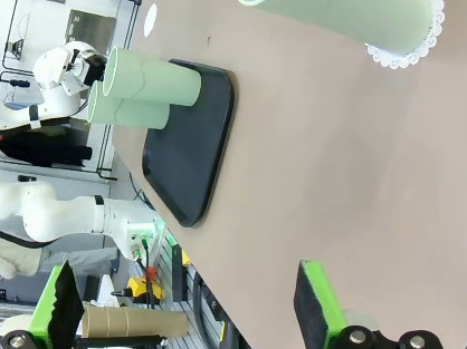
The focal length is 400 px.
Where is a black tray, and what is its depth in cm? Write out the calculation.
Pixel: (182, 152)
Endpoints: (168, 206), (205, 66)
Span in pixels = sqrt((205 - 168)^2 + (206 - 66)^2) = 145 px
Physical span ≈ 26.4 cm
Depth = focal length * physical span / span in pixels = 400 * 26.4 / 145 = 72.8 cm
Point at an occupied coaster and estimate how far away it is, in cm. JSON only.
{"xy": [393, 60], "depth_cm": 32.6}
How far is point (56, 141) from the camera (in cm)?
441.1
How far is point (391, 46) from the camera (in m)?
0.299
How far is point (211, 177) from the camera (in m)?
0.609
